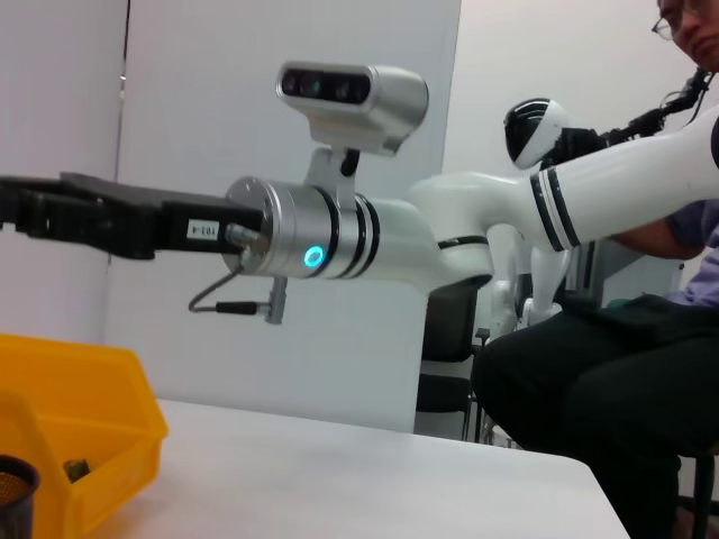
Work out how far point [279, 411] is from the camera's viewpoint. (in centimeters) 84.0 cm
What is the depth value of point [227, 176]? (in centimeters) 83.9 cm
In terms of distance from the camera, by what margin does point [247, 446] exceed point [41, 459]? (in centimeters) 29.8 cm
What's the distance to point [438, 334] from the camera position? (in centimeters) 274.1 cm
What is the direct line distance between point [321, 37] and point [41, 459]? (in centimeters) 58.2 cm
I want to know how far point [154, 276] is from the camera. (in centimeters) 85.6 cm
Not the pixel distance, the real one: how far is point [227, 176] from point [154, 276]? (in centimeters) 15.5 cm
Tell me the distance from the viewpoint to point [321, 37]. (in centimeters) 81.5 cm
